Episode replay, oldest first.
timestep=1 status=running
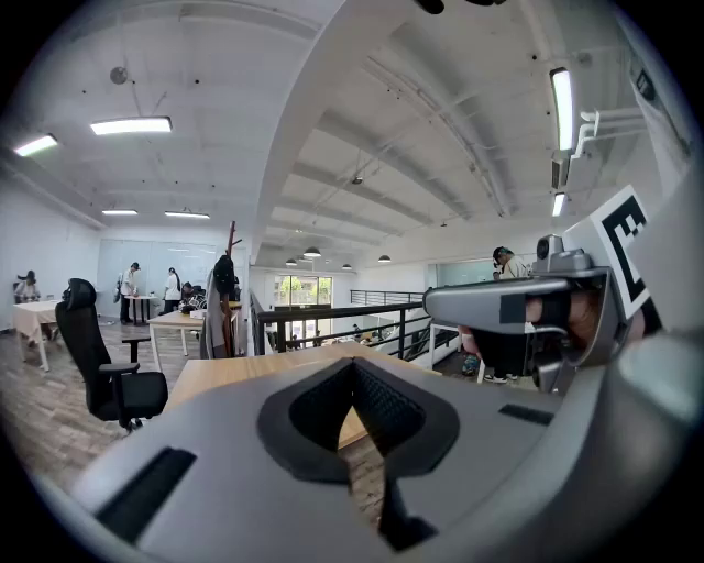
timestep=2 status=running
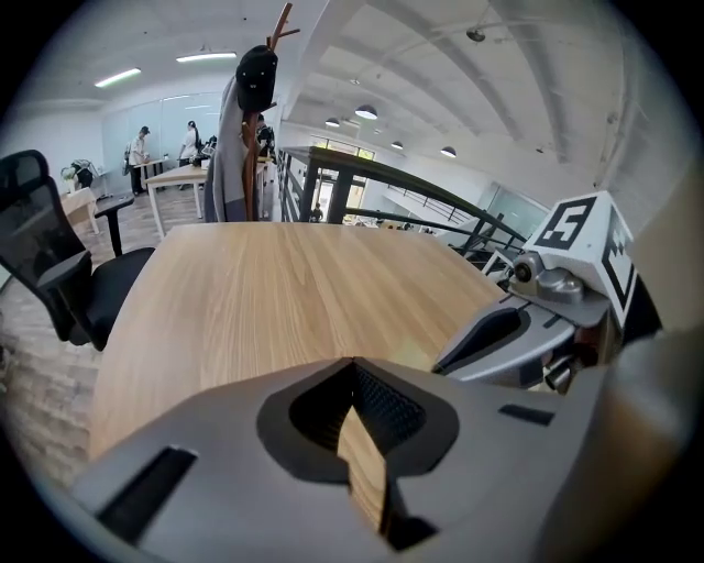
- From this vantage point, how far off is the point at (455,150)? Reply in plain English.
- 422 centimetres or so.
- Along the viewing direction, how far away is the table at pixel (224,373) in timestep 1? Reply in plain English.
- Roughly 65 centimetres from the viewpoint.
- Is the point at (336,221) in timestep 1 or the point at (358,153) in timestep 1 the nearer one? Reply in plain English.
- That's the point at (358,153) in timestep 1.
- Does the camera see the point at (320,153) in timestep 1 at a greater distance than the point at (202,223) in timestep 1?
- No.
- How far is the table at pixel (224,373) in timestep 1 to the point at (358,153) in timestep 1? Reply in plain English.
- Approximately 365 centimetres.
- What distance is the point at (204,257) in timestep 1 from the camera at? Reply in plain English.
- Around 390 centimetres.
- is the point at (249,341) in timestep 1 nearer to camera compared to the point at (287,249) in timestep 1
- Yes.
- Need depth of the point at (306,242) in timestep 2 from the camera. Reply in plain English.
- 47 centimetres, roughly.
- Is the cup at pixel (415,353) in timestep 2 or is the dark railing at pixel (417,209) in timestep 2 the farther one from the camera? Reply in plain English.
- The dark railing.
